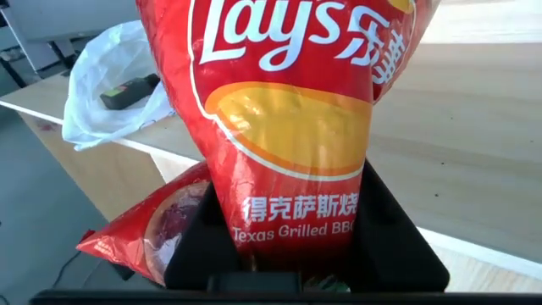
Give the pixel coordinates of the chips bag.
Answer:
(288,127)

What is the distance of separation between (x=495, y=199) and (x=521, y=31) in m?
0.38

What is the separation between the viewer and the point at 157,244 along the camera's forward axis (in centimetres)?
9.3

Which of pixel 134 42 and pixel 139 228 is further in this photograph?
pixel 134 42

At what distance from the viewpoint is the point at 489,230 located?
0.916 feet

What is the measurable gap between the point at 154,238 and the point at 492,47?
0.68 m

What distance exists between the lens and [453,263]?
0.898ft

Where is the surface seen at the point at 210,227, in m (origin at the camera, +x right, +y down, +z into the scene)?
(-0.017, 0.020, 0.080)

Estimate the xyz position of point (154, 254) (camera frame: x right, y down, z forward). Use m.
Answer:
(-0.038, 0.032, 0.092)

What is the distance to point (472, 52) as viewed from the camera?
0.55m

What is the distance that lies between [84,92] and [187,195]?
1.999 ft

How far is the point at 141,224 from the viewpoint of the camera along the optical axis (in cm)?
9.8

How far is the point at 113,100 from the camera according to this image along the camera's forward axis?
0.62 m

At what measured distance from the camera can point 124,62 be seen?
0.67 metres

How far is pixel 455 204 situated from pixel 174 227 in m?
0.32

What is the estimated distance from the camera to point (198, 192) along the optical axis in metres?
0.11
